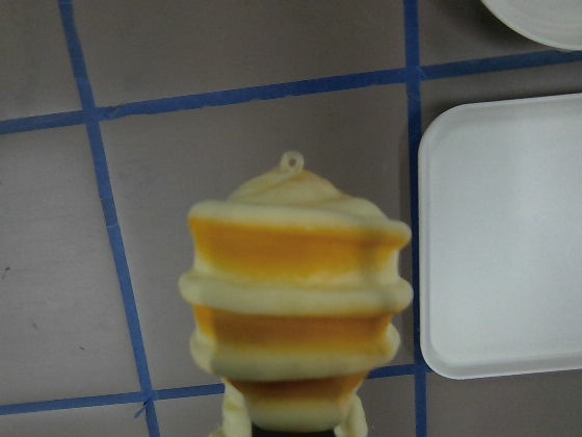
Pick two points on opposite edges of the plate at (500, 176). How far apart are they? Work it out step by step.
Physical span ≈ 22.5 cm
Opposite edges: (500, 102), (500, 375)
Span in pixels = 375 - 102 = 273 px
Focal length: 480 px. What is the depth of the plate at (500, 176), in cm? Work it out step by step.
Depth = focal length * physical span / span in pixels = 480 * 22.5 / 273 = 39.6 cm
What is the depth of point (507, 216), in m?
0.378
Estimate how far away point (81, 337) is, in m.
0.412
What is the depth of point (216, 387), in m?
0.426
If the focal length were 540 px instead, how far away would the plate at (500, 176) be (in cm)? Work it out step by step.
Depth = focal length * physical span / span in pixels = 540 * 22.5 / 273 = 44.5 cm
